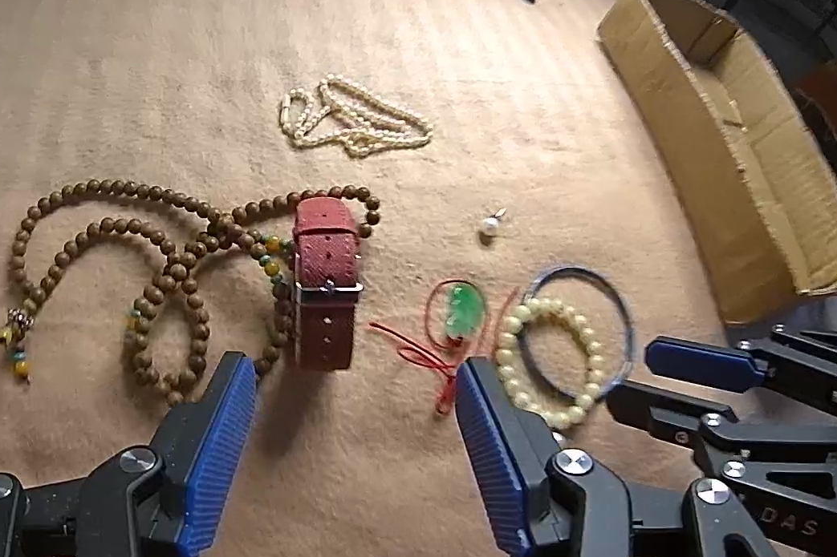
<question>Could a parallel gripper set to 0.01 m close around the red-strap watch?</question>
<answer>No.</answer>
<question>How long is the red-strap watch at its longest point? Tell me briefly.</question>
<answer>0.061 m.</answer>
